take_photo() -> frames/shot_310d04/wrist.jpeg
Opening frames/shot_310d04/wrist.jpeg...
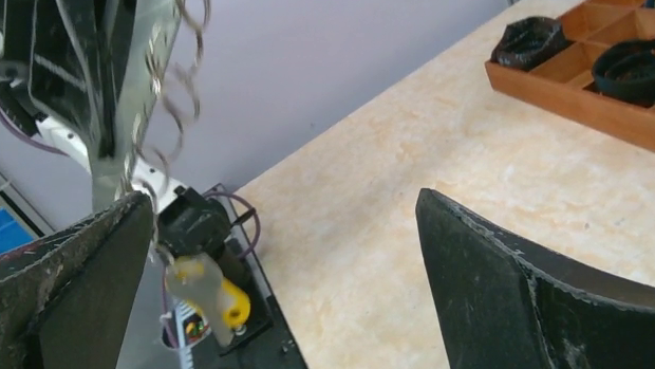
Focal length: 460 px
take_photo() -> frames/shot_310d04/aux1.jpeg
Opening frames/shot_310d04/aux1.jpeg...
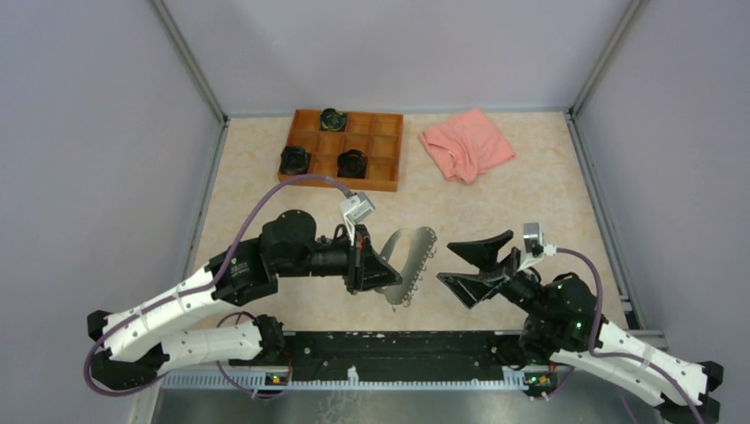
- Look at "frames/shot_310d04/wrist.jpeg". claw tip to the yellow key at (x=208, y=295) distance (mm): 400
